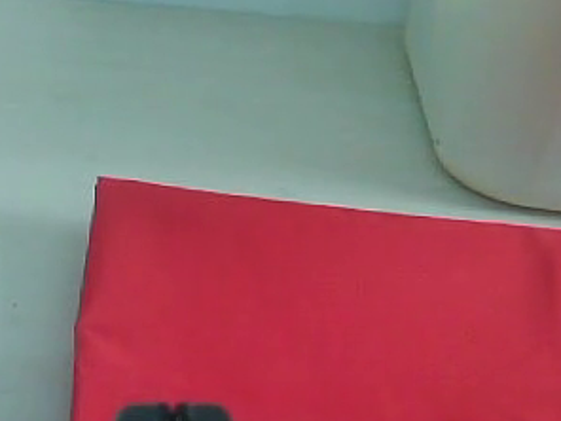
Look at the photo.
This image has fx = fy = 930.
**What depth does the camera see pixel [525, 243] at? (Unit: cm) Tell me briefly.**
The distance between the lens and pixel [525, 243] is 44.6 cm.

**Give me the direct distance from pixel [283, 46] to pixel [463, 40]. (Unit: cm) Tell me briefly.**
Measured in 3D, the distance from pixel [283, 46] to pixel [463, 40] is 16.9 cm.

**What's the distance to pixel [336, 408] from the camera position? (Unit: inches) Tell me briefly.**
Seen from the camera, pixel [336, 408] lies at a depth of 14.1 in.

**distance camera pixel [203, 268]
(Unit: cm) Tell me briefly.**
In camera coordinates, pixel [203, 268] has a depth of 39.6 cm.

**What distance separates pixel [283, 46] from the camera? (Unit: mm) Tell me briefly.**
Pixel [283, 46] sits 637 mm from the camera.

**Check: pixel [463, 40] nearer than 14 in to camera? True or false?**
false

